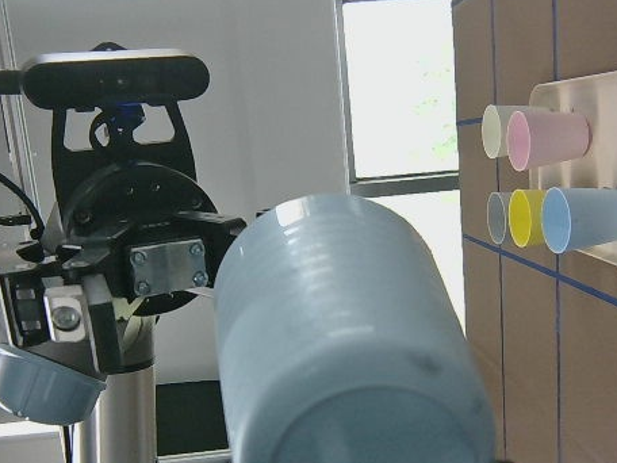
1. How far apart, point to point, are the spot at column 50, row 398 and the spot at column 273, row 94 in millimetres?
~2346 millimetres
2. Relative to the spot at column 336, row 286, how far back does the spot at column 56, row 333 sit in millimetres?
~91 millimetres
3. Which of these two is further from the camera: the spot at column 418, row 389, the spot at column 568, row 18?
the spot at column 568, row 18
4. Tell me which of the spot at column 50, row 398 and the spot at column 273, row 94 sits nearer to the lens.
the spot at column 50, row 398
5. Less than 500 millimetres from the camera: is that where the spot at column 490, row 160 is? (yes/no)
no
6. Compute the norm of the vector from the spot at column 56, row 333 to the spot at column 490, row 160. [millimetres]
~1035 millimetres
